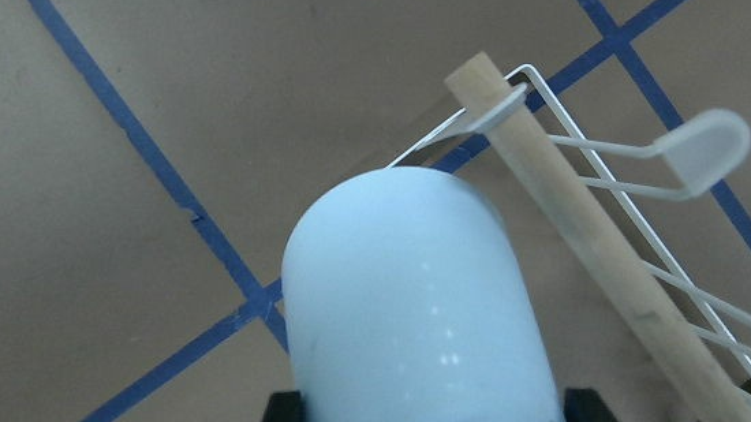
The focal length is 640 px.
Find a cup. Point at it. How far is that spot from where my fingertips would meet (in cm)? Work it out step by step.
Where the fingertips would meet: pixel (431, 421), depth ~ 16.0 cm
Cup: pixel (410, 329), depth ~ 14.3 cm
Ahead = object depth - fingertip depth = 14.3 - 16.0 = -1.7 cm
Right of the fingertips ~ -0.6 cm
Down from the fingertips ~ -2.7 cm
Total distance = sqrt(ahead**2 + right**2 + down**2) = sqrt((-1.7)**2 + (-0.6)**2 + (-2.7)**2) = 3.2 cm
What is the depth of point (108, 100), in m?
0.376
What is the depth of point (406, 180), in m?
0.175
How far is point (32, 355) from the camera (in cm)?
37.8
